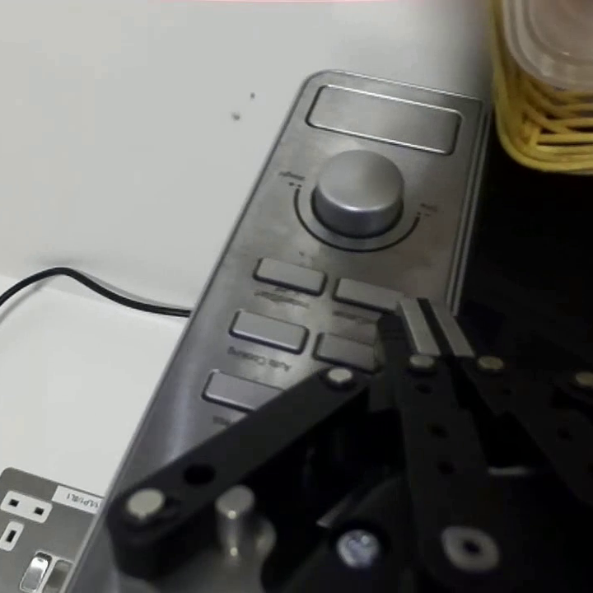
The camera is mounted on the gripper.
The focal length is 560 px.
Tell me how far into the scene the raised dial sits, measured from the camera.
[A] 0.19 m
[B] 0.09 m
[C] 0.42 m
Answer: [A]
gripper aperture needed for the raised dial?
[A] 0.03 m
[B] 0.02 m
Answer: [A]
